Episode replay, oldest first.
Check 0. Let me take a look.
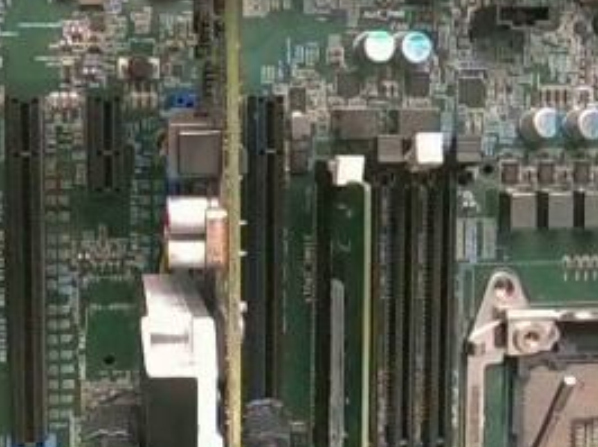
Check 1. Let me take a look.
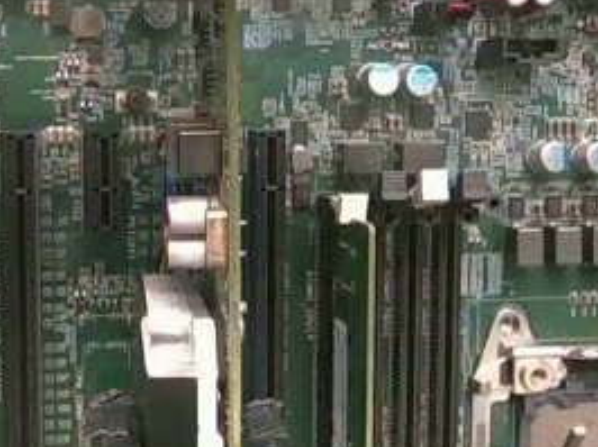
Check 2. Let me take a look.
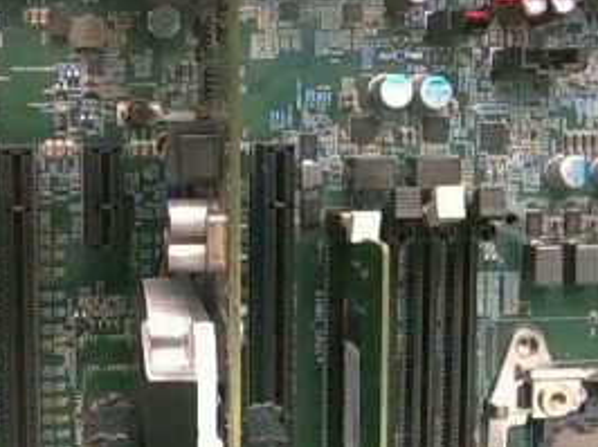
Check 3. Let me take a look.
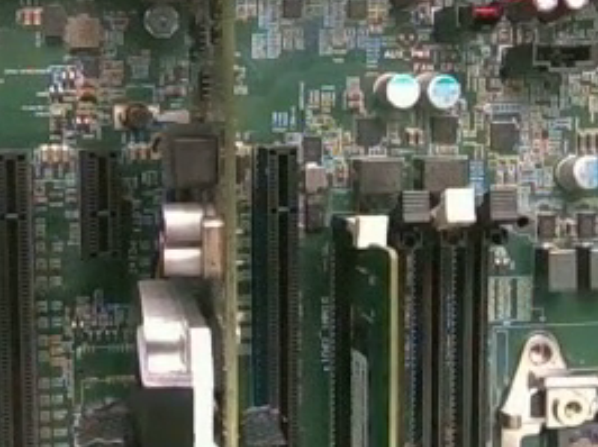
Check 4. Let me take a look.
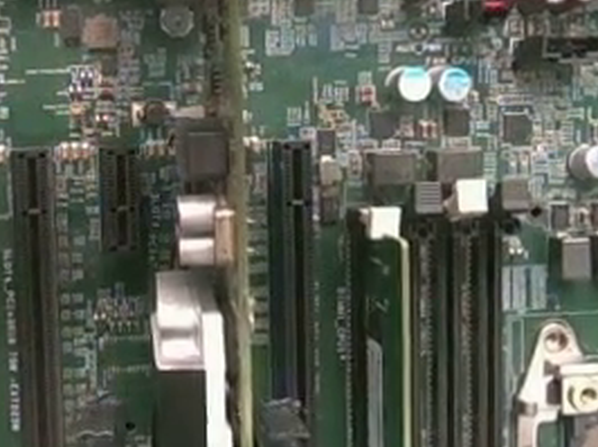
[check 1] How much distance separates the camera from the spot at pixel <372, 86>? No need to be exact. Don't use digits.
Nine inches
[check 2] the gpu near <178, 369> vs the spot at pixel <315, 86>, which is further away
The spot at pixel <315, 86>
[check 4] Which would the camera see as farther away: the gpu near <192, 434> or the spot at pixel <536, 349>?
The spot at pixel <536, 349>
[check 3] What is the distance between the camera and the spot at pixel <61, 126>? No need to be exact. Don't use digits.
Eight inches
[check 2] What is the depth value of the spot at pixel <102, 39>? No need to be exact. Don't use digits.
Eight inches
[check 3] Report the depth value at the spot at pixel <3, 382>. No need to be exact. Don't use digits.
Eight inches
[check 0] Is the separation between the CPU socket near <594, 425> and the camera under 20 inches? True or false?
True
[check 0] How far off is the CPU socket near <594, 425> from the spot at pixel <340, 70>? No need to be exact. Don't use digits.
Five inches
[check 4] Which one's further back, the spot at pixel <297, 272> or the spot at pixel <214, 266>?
The spot at pixel <297, 272>
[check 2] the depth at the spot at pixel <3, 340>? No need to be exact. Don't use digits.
Eight inches
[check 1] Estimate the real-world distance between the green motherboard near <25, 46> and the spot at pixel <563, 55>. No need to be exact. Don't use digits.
Five inches
